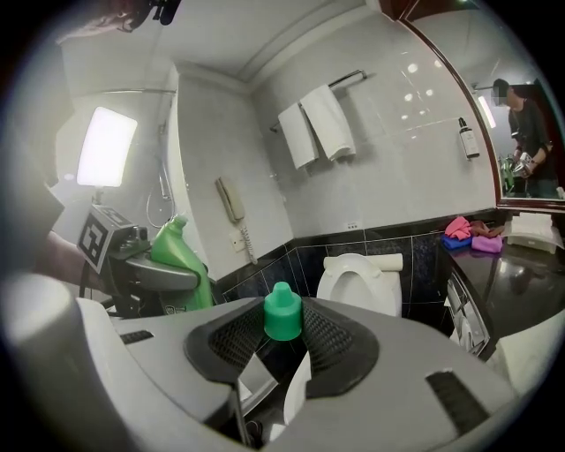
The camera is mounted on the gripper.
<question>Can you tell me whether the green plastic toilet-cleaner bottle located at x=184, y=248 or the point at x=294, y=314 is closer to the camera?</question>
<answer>point at x=294, y=314</answer>
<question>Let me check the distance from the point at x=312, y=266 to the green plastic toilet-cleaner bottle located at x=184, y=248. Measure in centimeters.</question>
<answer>84.2</answer>
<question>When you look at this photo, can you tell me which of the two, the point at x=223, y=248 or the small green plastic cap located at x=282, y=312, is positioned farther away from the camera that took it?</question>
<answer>point at x=223, y=248</answer>
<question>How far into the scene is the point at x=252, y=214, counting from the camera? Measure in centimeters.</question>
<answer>70.4</answer>
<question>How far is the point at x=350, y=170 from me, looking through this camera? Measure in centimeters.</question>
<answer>59.3</answer>
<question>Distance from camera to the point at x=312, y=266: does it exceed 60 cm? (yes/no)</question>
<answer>Yes.</answer>
